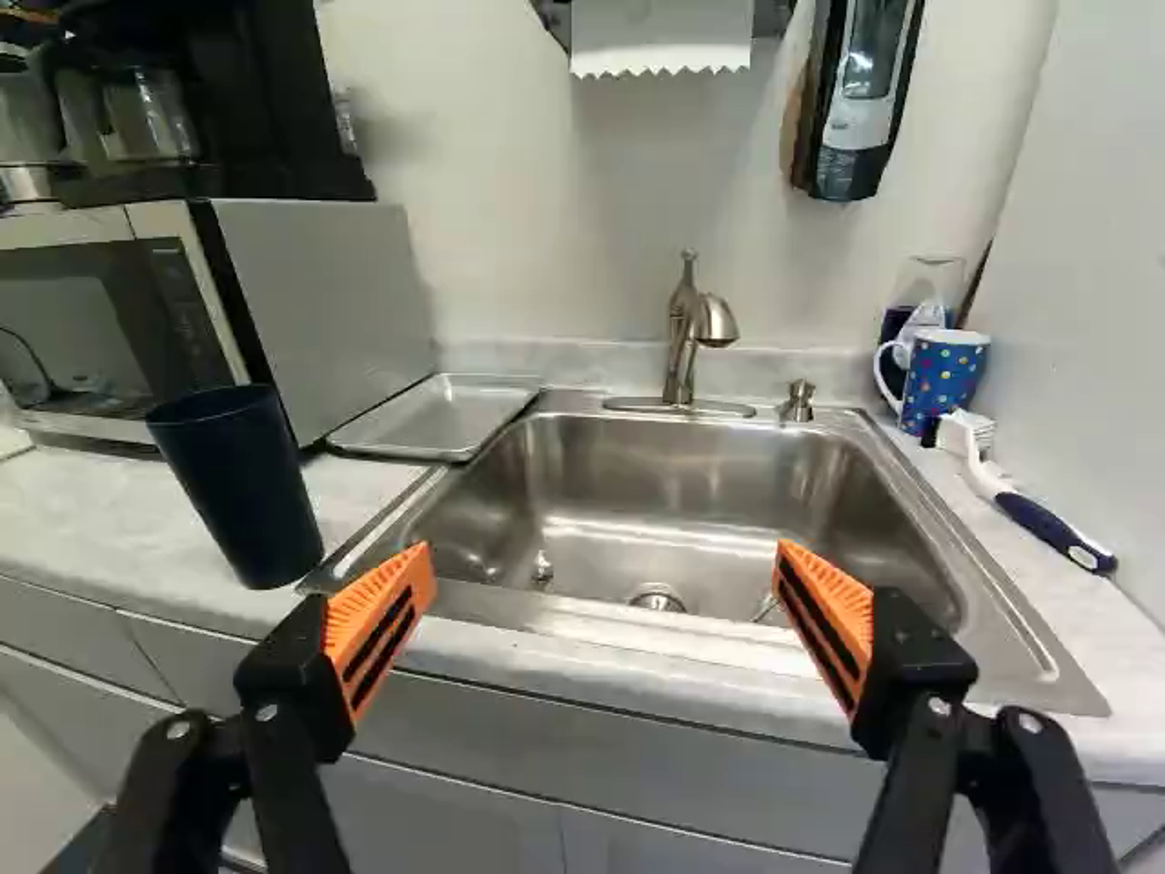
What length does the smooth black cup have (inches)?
7.1 inches.
